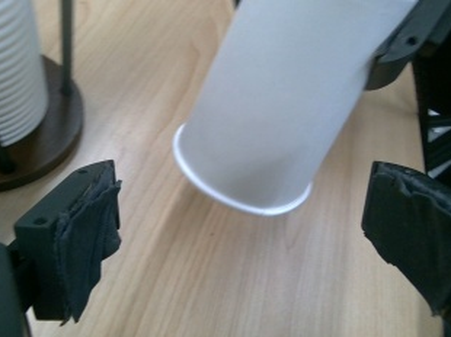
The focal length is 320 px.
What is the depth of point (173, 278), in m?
0.180
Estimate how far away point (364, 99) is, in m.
0.334
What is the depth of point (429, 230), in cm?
7.0
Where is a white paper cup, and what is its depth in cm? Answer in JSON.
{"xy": [282, 86], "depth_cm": 11.2}
